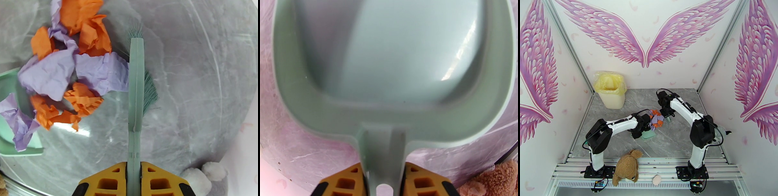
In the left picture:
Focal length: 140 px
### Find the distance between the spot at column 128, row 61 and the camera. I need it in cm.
About 18.2 centimeters.

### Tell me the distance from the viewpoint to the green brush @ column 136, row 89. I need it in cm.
Maybe 8.5 centimeters.

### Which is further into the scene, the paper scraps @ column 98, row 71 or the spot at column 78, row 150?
Looks like the spot at column 78, row 150.

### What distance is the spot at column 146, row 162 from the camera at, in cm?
That's 8.5 centimeters.

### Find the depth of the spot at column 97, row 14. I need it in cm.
Its depth is about 15.3 centimeters.

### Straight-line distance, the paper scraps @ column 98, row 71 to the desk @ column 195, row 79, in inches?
It comes to 6.1 inches.

